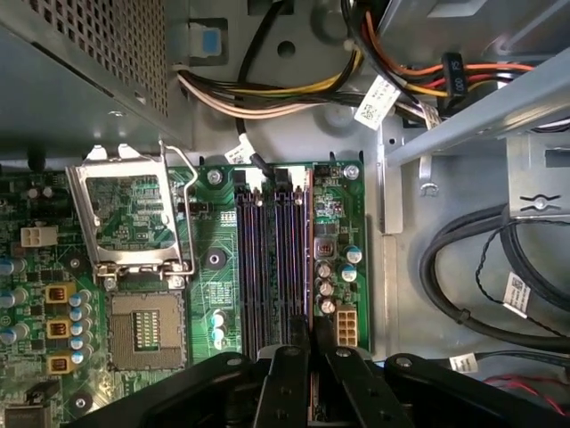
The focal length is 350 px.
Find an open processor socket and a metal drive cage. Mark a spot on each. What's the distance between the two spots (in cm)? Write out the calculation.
Open processor socket: pixel (143, 330), depth ≈ 18.7 cm
Metal drive cage: pixel (463, 124), depth ≈ 10.7 cm
Difference in the image plane ≈ 15.8 cm
Depth difference = 18.7 - 10.7 = 8.0 cm
Total distance = √(difference in the image plane² + depth difference²) = √(15.8² + 8.0²) = 17.7 cm
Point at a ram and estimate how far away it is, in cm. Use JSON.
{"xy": [309, 295], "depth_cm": 17.5}
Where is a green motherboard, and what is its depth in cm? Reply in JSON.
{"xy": [214, 295], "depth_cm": 18.8}
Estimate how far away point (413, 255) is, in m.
0.202
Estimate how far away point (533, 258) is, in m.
0.198
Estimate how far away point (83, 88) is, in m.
0.096
